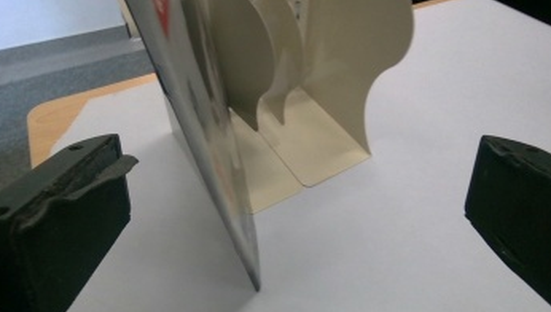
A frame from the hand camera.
- the rack at pixel column 320, row 80 depth (from camera): 39.5 cm
- the spot at column 188, row 255 observed depth: 28.7 cm
- lens-to-spot at column 524, row 54 distance: 51.3 cm
